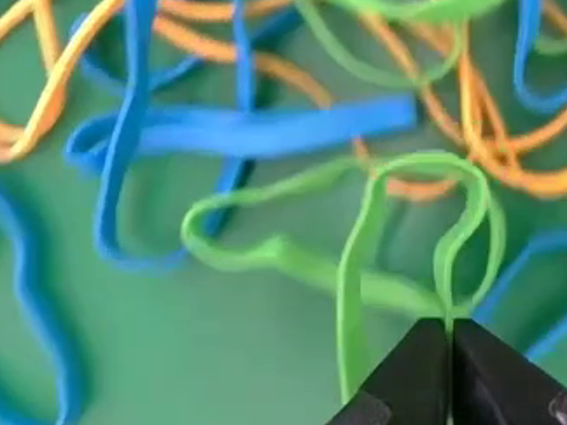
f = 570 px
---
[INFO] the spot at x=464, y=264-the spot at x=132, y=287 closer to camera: the spot at x=464, y=264
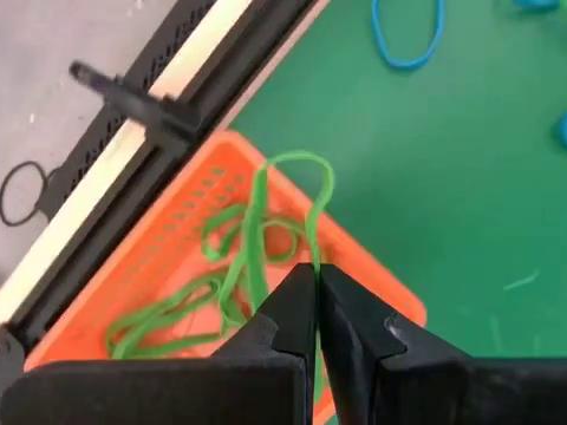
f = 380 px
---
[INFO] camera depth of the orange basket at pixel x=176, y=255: 21 cm
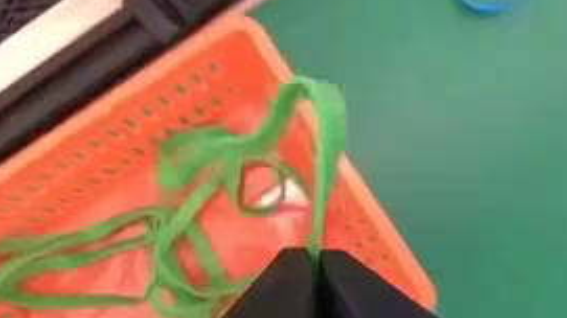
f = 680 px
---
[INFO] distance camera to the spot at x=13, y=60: 28 cm
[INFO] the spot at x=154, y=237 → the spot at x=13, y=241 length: 5 cm
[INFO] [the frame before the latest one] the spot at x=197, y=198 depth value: 18 cm
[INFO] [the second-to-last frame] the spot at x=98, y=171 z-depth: 23 cm
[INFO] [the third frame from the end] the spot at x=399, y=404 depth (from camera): 7 cm
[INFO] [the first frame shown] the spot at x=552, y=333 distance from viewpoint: 12 cm
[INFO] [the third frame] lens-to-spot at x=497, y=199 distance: 26 cm
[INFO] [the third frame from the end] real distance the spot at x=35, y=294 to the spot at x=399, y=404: 12 cm
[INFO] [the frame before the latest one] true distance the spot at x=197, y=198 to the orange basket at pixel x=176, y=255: 5 cm
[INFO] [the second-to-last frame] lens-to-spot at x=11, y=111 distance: 120 cm
